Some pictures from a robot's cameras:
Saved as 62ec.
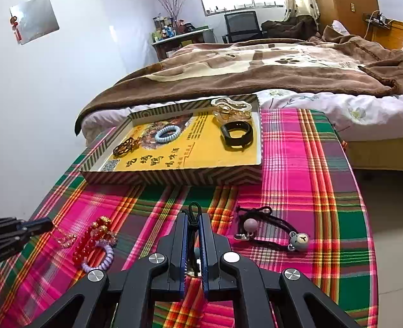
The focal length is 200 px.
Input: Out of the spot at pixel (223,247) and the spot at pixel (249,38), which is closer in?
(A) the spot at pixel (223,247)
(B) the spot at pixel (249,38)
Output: A
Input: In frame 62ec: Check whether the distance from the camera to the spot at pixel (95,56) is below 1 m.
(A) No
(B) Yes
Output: A
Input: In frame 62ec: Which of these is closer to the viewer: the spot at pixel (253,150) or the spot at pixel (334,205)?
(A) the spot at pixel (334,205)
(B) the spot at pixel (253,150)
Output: A
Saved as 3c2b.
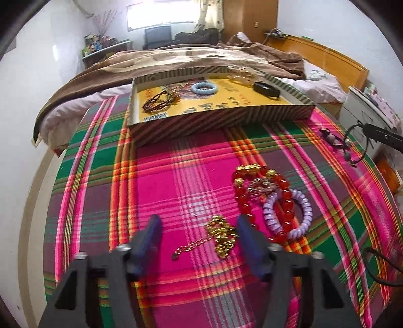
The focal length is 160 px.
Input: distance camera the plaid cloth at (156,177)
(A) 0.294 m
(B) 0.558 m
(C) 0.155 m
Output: C
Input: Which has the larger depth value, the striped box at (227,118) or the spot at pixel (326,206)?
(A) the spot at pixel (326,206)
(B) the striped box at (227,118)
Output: B
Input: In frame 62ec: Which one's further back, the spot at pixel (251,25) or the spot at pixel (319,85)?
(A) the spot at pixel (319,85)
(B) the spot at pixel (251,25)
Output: B
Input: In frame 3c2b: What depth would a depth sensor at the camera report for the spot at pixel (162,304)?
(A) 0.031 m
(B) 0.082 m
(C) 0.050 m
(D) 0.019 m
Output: B
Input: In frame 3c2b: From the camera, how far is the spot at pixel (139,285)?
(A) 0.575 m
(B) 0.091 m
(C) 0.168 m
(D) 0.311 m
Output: B
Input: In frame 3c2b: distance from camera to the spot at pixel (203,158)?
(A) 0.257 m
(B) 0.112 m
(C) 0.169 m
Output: C
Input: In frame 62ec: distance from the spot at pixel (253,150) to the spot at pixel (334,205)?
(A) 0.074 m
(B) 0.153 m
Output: B
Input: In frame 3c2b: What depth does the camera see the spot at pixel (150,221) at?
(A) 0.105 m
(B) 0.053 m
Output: A
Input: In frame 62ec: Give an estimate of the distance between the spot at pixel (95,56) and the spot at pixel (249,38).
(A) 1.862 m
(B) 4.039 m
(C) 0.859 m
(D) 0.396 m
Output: A
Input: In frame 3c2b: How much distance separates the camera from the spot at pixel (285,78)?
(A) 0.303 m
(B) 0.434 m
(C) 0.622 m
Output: C
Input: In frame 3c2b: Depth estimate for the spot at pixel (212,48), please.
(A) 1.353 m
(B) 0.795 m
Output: A
